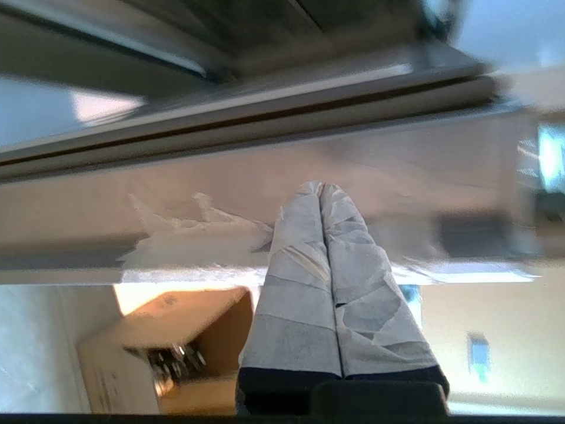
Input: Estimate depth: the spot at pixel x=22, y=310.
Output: About 1.144 metres
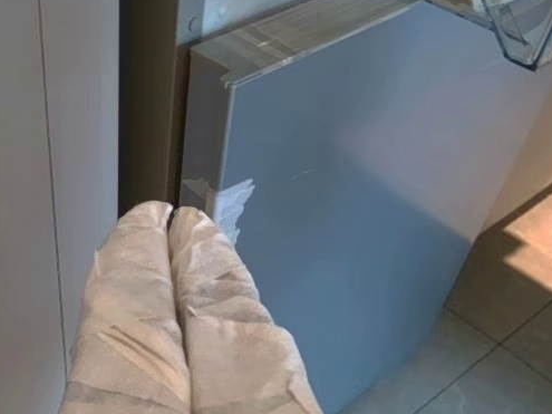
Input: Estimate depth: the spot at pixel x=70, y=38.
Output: About 0.505 metres
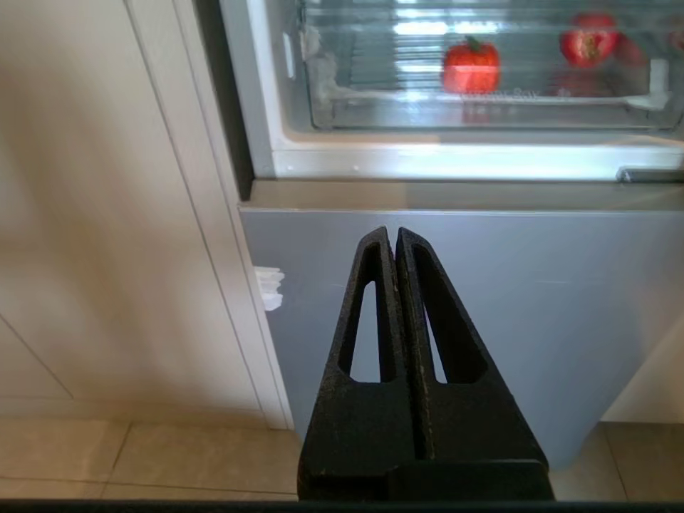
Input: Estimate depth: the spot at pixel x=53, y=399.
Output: About 1.147 metres
